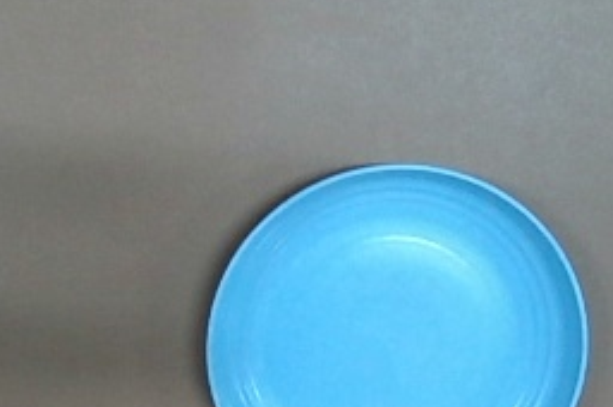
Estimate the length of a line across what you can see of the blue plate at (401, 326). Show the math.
Actual size ≈ 19.7 cm
Opposite edges: (207, 347), (587, 347)
Size in pixels = 587 − 207 = 380 px
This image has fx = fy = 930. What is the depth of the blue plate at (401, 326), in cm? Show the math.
Distance = focal length × actual size / size in pixels = 930 × 19.7 / 380 = 48.2 cm
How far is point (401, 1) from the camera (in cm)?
46.1
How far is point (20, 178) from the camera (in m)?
0.49
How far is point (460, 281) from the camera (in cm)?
48.9
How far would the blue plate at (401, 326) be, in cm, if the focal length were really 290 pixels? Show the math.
Distance = focal length × actual size / size in pixels = 290 × 19.7 / 380 = 15.0 cm
